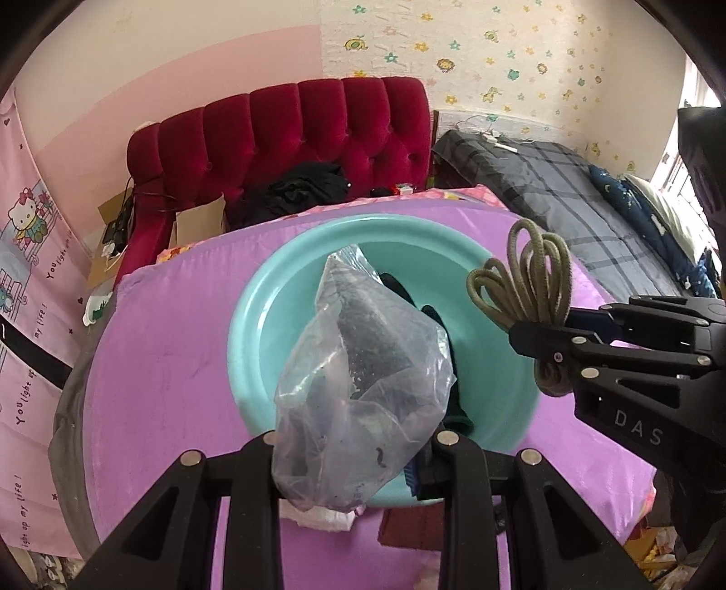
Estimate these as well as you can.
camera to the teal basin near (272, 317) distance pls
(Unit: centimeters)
25.4
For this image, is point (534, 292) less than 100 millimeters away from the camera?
no
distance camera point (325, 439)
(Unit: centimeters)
7.0
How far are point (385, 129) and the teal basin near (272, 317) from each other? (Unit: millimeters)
1018
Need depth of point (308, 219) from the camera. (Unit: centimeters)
42.7
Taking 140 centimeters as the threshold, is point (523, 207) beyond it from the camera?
no
